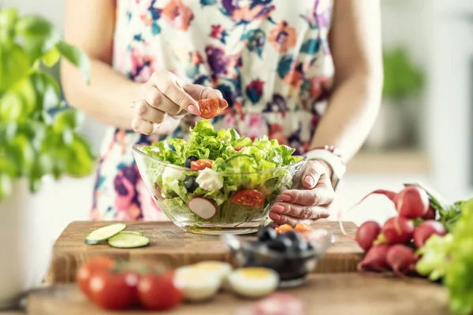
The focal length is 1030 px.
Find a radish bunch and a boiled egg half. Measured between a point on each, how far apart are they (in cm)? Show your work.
Radish bunch: at (398, 233), depth ≈ 122.8 cm
Boiled egg half: at (253, 281), depth ≈ 112.0 cm
Gap in the image plane ≈ 18.1 cm
Depth gap = 122.8 − 112.0 = 10.8 cm
Total distance = √(gap in the image plane² + depth gap²) = √(18.1² + 10.8²) = 21.1 cm
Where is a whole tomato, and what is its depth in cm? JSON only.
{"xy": [113, 289], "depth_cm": 107.5}
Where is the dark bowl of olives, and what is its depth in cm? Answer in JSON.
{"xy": [281, 252], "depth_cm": 115.4}
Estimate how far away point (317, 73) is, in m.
1.70
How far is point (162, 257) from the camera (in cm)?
127.2
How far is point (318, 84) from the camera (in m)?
1.70
